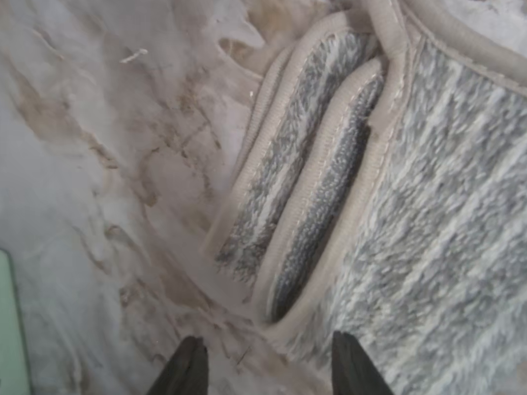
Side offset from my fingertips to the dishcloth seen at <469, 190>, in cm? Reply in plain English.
The lateral shift required before the jaws line up with the dishcloth seen at <469, 190> is 6.9 centimetres to the right.
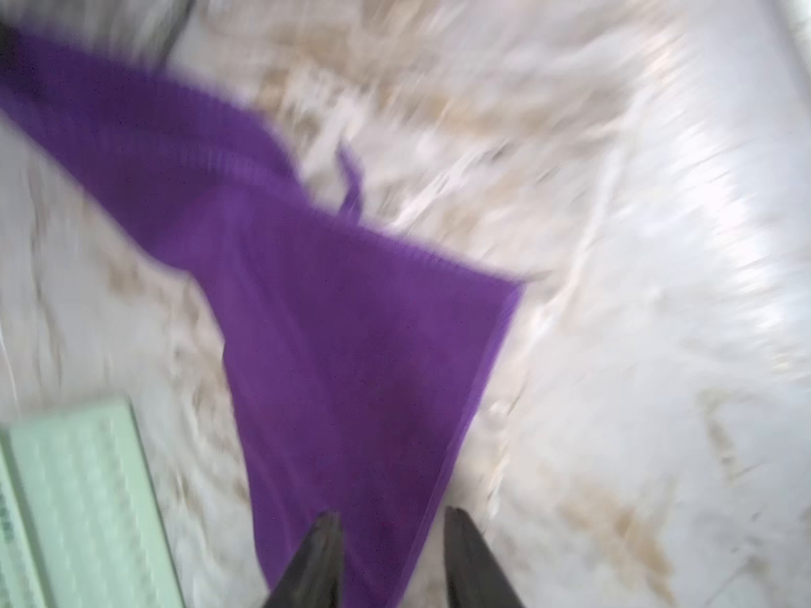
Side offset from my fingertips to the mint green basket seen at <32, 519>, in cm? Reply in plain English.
The lateral shift required before the jaws line up with the mint green basket seen at <32, 519> is 22.8 centimetres to the left.
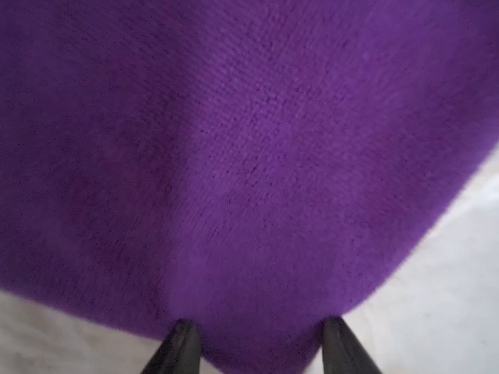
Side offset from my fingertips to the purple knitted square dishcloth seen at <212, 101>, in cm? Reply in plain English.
The lateral shift required before the jaws line up with the purple knitted square dishcloth seen at <212, 101> is 1.3 centimetres to the left.
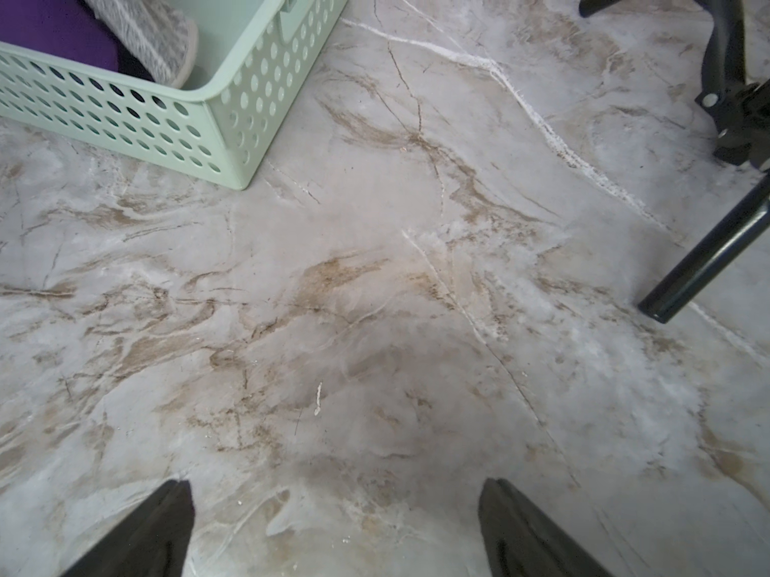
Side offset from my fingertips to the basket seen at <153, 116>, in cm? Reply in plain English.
The lateral shift required before the jaws line up with the basket seen at <153, 116> is 11.4 centimetres to the left.
